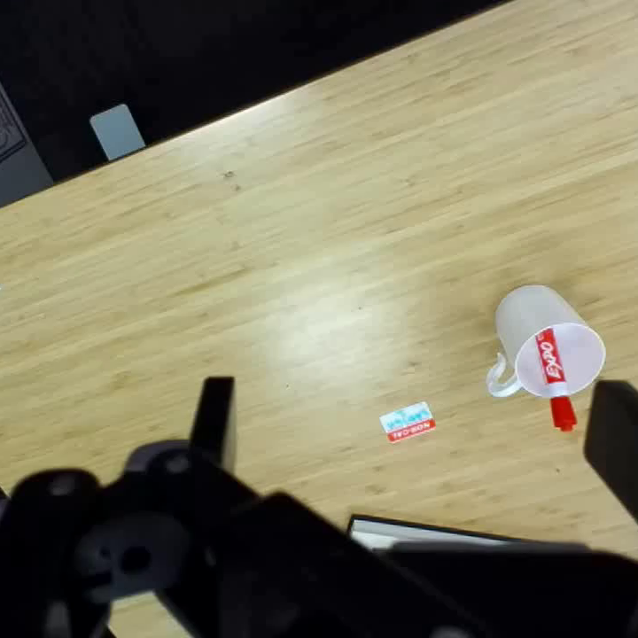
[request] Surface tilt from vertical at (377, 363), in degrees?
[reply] 90 degrees.
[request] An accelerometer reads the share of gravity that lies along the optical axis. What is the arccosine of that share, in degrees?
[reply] 29 degrees.
